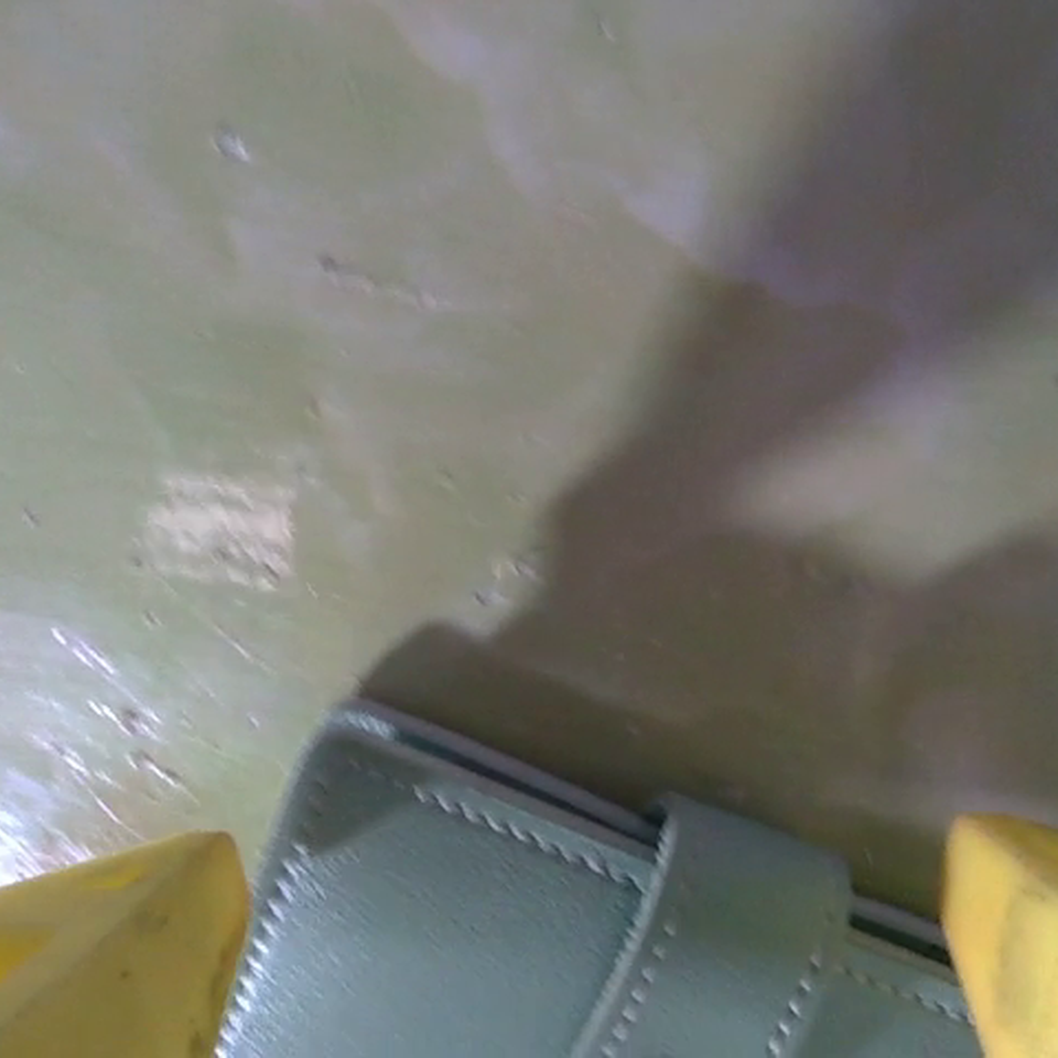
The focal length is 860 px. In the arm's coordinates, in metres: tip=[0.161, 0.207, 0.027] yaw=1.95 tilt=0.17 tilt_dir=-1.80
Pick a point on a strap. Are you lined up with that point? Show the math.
Strap: pixel (732, 895)
Spot straight below the gripper: (596, 848)
Error right in the picture ≈ 0.016 m
Error up in the picture ≈ -0.006 m
Picture right, in the arm's axes = (cos(yaw), sin(yaw)) = (cos(1.95), sin(1.95)) = (-0.370, 0.929)
Picture up, in the arm's axes = (-sin(yaw), cos(yaw)) = (-0.929, -0.370)
Move = error right × picture right + error up × picture up = 0.016 × (-0.370, 0.929) + (-0.006) × (-0.929, -0.370) = (0.000, 0.017) m
Target = tip + move = (0.161, 0.207) + (0.000, 0.017) = (0.161, 0.224) m
Distance to move = √(0.000² + 0.017²) = 0.017 m
Lined up (within 0.02 m)? 0.017 < 0.02, so yes
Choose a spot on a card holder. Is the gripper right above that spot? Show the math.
Card holder: pixel (452, 962)
Spot straight below the gripper: (596, 848)
Error right in the picture ≈ -0.017 m
Error up in the picture ≈ -0.015 m
Picture right, in the arm's axes = (cos(yaw), sin(yaw)) = (cos(1.95), sin(1.95)) = (-0.370, 0.929)
Picture up, in the arm's axes = (-sin(yaw), cos(yaw)) = (-0.929, -0.370)
Move = error right × picture right + error up × picture up = -0.017 × (-0.370, 0.929) + (-0.015) × (-0.929, -0.370) = (0.020, -0.010) m
Target = tip + move = (0.161, 0.207) + (0.020, -0.010) = (0.181, 0.197) m
Distance to move = √(0.020² + (-0.010)²) = 0.022 m
Lined up (within 0.02 m)? 0.022 ≥ 0.02, so no
